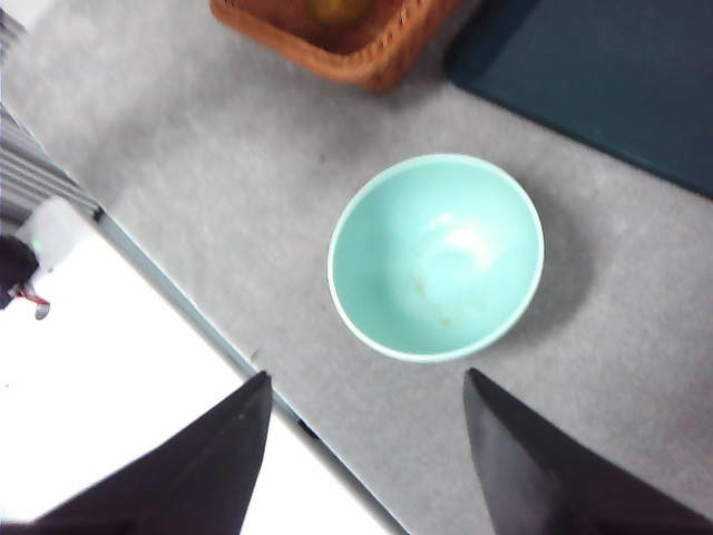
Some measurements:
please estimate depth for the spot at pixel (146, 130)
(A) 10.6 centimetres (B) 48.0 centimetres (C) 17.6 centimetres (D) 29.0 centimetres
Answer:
(B)
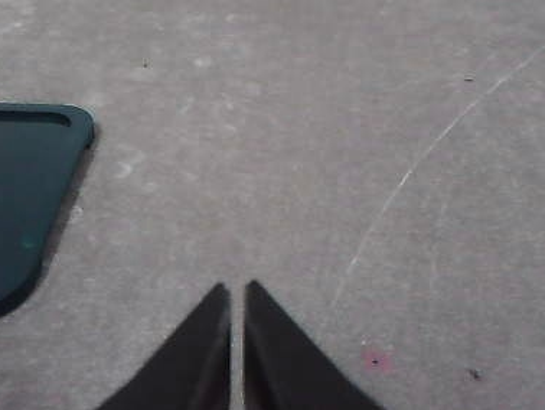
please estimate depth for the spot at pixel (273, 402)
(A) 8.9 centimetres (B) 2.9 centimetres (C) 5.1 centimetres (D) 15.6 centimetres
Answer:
(A)
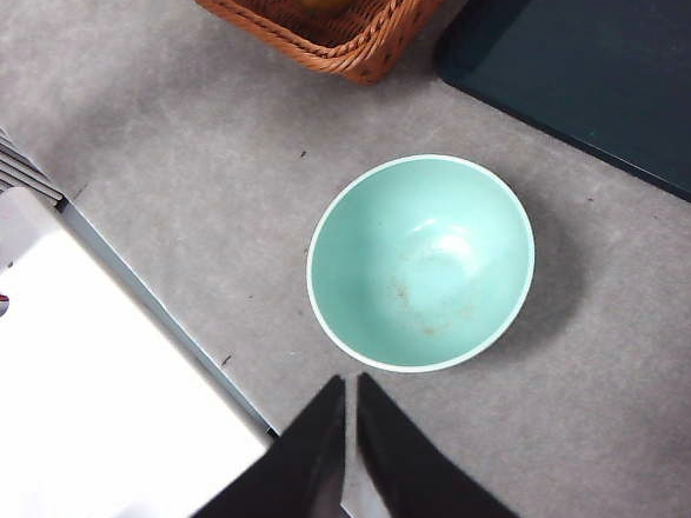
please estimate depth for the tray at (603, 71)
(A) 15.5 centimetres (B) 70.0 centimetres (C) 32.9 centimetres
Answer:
(C)
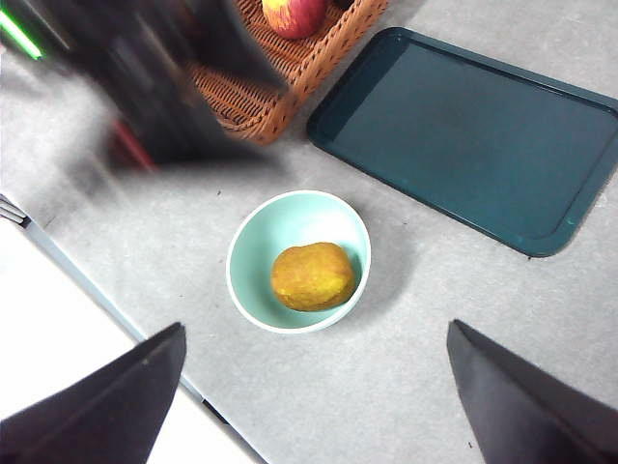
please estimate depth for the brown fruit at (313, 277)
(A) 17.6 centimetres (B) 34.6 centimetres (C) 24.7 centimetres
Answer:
(B)
